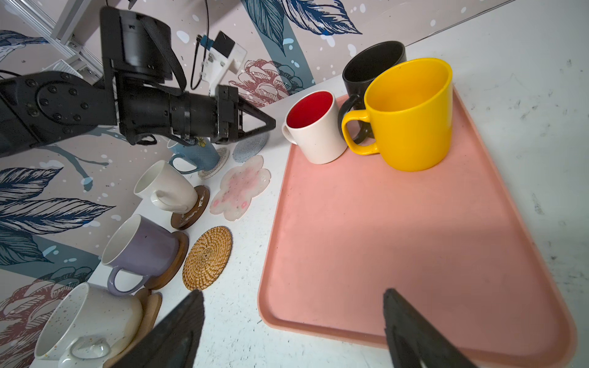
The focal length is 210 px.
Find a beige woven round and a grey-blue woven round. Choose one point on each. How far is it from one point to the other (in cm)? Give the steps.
Beige woven round: at (216, 166), depth ~ 54.4 cm
Grey-blue woven round: at (250, 145), depth ~ 51.7 cm
Difference across the image ~ 10.6 cm
Depth difference = 54.4 - 51.7 = 2.7 cm
Straight-line distance = sqrt(difference across the image**2 + depth difference**2) = sqrt(10.6**2 + 2.7**2) = 10.9 cm
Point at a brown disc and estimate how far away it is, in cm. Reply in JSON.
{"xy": [198, 206], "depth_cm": 46.1}
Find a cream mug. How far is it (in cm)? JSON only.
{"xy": [166, 188], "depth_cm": 40.9}
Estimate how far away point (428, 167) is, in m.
0.248
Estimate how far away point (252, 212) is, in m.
0.379
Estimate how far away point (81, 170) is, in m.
0.629
